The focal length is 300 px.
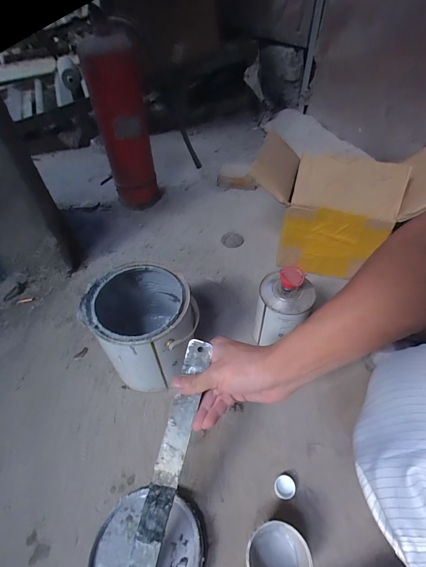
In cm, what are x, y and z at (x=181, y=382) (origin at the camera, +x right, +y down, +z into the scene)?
(-3.7, 11.6, 35.2)

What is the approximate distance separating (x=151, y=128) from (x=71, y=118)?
0.323 metres

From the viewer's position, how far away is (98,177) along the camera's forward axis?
1.052 meters

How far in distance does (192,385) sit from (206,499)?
0.818 feet

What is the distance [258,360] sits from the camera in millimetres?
318

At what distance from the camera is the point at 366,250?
2.179ft

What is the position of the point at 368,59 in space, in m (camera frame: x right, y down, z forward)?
(0.433, -0.624, 0.834)

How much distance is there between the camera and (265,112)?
4.046 feet

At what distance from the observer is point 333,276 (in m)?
0.735

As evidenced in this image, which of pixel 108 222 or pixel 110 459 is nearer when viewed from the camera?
pixel 110 459

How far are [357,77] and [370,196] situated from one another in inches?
20.94

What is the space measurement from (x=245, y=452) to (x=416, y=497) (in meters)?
0.361

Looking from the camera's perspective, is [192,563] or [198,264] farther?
[198,264]

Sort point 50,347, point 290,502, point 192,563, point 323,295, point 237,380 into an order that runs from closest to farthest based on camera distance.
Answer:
point 237,380 < point 192,563 < point 290,502 < point 50,347 < point 323,295

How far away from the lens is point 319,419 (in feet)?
1.758

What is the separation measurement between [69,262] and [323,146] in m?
0.918

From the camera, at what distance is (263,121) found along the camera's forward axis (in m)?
1.245

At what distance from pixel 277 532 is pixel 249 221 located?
694 mm

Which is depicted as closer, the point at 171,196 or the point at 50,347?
the point at 50,347

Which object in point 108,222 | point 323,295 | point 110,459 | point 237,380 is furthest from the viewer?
point 108,222

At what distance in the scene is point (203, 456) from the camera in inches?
19.54

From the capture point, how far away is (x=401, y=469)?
0.624ft

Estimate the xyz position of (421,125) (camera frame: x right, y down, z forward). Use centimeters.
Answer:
(57.3, -43.4, 82.4)
